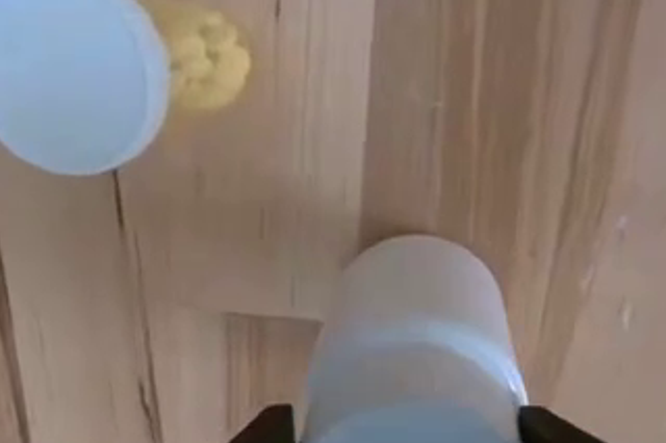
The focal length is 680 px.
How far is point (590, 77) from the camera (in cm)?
13.8
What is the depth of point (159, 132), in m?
0.150
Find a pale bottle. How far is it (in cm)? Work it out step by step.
Pixel: (413, 419)
Endpoints: (306, 415), (517, 415)
Apparent size = 517 - 306 = 211 px
Actual size ≈ 3.0 cm
Distance = focal length × actual size / apparent size = 680 × 3.0 / 211 = 9.7 cm
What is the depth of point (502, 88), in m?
0.140
